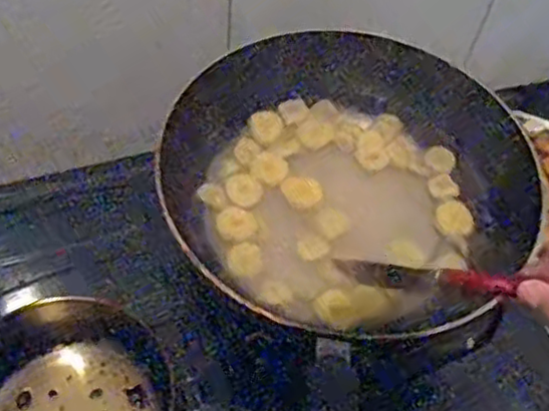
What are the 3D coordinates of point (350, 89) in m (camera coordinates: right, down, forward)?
(0.066, -0.101, 0.601)

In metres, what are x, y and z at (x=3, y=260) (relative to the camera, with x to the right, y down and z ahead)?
(-0.223, 0.045, 0.562)

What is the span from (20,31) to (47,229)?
17.8cm

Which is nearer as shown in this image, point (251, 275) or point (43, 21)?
point (251, 275)

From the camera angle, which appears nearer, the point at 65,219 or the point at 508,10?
the point at 65,219

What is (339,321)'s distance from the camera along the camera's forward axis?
49.4 cm

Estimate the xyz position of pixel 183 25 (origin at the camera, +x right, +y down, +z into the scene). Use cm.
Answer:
(-8.6, -17.0, 65.0)

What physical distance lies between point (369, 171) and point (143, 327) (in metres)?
0.227

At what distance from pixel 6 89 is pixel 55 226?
0.439ft

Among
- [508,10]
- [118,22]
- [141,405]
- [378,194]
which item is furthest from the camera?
[508,10]

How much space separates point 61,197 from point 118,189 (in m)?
0.052

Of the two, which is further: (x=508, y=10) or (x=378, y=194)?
(x=508, y=10)

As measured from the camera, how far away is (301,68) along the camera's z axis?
1.956ft

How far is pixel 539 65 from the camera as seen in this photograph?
2.803 ft

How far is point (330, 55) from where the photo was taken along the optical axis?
595mm

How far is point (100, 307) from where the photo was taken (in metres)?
0.528

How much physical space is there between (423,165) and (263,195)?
14.0 centimetres

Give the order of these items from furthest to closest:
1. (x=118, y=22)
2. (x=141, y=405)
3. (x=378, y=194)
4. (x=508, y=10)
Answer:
(x=508, y=10), (x=118, y=22), (x=378, y=194), (x=141, y=405)

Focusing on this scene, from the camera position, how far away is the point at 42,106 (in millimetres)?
621

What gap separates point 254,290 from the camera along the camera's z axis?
50.6 cm

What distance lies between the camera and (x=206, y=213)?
534 mm

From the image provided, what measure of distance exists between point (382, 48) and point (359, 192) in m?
0.127

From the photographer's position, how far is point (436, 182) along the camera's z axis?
1.860 feet
